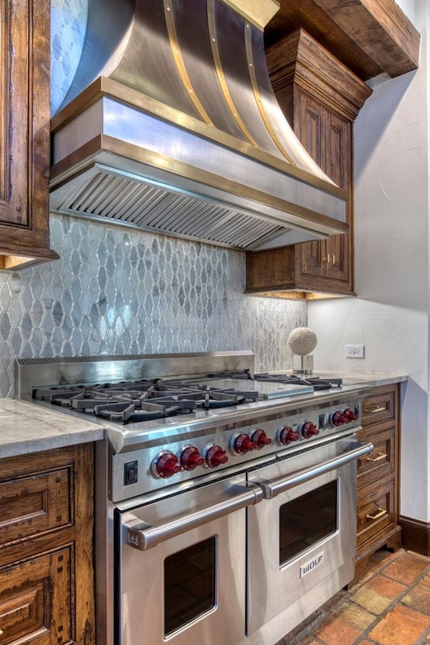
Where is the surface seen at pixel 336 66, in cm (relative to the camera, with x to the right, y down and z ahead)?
(67, -141, 237)

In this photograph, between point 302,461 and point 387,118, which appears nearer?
point 302,461

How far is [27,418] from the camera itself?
1.17 m

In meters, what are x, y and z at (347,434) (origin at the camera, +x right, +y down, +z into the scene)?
(0.60, 0.51, 1.90)

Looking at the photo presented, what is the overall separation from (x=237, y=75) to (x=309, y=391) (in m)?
1.40

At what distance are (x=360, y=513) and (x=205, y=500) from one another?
3.88 feet

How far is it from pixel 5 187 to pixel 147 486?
0.93 m

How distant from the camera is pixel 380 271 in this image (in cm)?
261

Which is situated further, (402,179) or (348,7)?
(402,179)

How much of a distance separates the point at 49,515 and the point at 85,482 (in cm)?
11

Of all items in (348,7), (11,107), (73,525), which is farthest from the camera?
(348,7)

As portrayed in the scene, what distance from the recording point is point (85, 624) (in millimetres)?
1059

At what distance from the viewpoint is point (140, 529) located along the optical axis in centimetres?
104

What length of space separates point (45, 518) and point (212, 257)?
157cm

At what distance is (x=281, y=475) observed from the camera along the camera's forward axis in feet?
5.02

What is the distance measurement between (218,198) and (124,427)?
925 mm

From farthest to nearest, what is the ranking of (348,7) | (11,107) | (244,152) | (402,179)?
(402,179) → (348,7) → (244,152) → (11,107)

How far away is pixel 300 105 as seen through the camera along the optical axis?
2.31 metres

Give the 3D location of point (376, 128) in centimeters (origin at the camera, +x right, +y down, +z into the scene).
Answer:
(100, -119, 266)

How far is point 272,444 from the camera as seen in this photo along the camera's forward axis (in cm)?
150

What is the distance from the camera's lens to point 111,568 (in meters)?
1.05

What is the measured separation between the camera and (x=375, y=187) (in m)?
2.66

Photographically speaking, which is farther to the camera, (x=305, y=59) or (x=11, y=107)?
(x=305, y=59)
